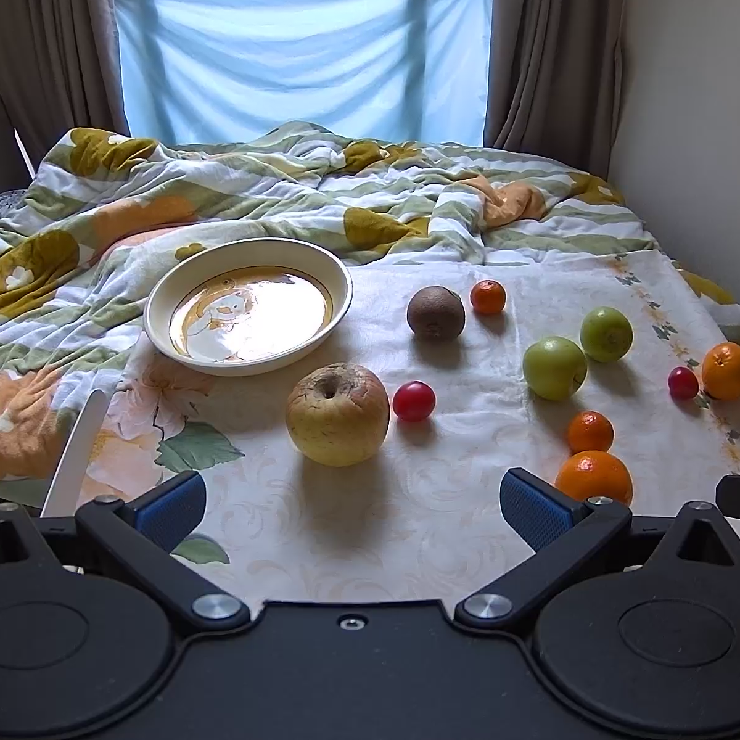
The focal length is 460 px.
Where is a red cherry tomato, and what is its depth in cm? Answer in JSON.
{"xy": [414, 399], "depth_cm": 33.6}
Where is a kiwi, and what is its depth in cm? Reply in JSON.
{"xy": [436, 313], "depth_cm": 38.7}
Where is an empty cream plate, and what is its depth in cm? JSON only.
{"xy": [168, 303], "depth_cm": 42.6}
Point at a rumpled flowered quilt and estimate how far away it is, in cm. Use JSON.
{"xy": [229, 198], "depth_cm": 94.7}
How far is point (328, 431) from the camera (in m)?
0.283
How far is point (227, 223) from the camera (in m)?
0.831
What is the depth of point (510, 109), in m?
1.280
